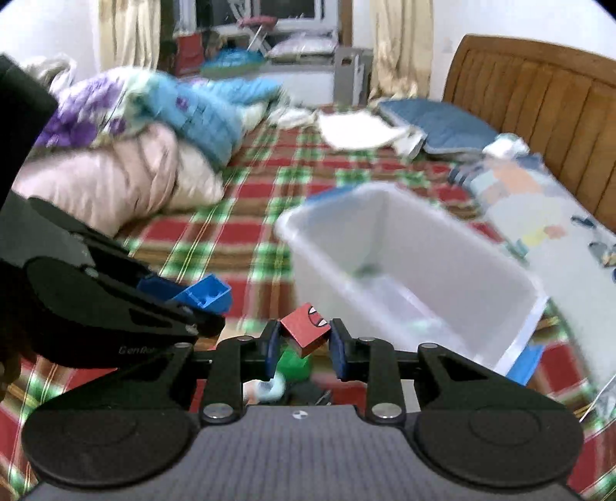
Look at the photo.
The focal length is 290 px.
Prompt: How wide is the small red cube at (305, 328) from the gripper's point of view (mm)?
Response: 18

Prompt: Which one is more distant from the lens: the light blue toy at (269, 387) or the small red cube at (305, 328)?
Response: light blue toy

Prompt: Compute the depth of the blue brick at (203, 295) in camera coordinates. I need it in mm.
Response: 188

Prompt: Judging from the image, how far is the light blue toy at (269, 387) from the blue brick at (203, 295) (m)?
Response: 0.146

